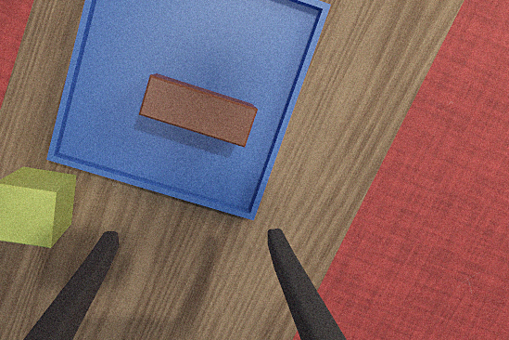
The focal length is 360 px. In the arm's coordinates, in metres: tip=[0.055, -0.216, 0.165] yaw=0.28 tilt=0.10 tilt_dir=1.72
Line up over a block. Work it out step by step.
Block: at (197, 110)
Going straight down, the gripper lands at: (198, 173)
Error right in the image ≈ 0.002 m
Error up in the image ≈ 0.053 m
Image right, in the arm's axes = (cos(yaw), sin(yaw)) = (cos(0.28), sin(0.28)) = (0.961, 0.276)
Image up, in the arm's axes = (-sin(yaw), cos(yaw)) = (-0.276, 0.961)
Move = error right × image right + error up × image up = 0.002 × (0.961, 0.276) + 0.053 × (-0.276, 0.961) = (-0.013, 0.051) m
Goal = tip + move = (0.055, -0.216) + (-0.013, 0.051) = (0.042, -0.165) m
Distance to move = √((-0.013)² + 0.051²) = 0.053 m
Lined up before moving (within 0.02 m)? 0.053 ≥ 0.02, so no
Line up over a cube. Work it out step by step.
Cube: at (32, 206)
Going straight down, the gripper lands at: (198, 173)
Error right in the image ≈ -0.108 m
Error up in the image ≈ -0.009 m
Image right, in the arm's axes = (cos(yaw), sin(yaw)) = (cos(0.28), sin(0.28)) = (0.961, 0.276)
Image up, in the arm's axes = (-sin(yaw), cos(yaw)) = (-0.276, 0.961)
Move = error right × image right + error up × image up = -0.108 × (0.961, 0.276) + (-0.009) × (-0.276, 0.961) = (-0.101, -0.038) m
Goal = tip + move = (0.055, -0.216) + (-0.101, -0.038) = (-0.046, -0.254) m
Distance to move = √((-0.101)² + (-0.038)²) = 0.108 m
Lined up before moving (within 0.02 m)? 0.108 ≥ 0.02, so no
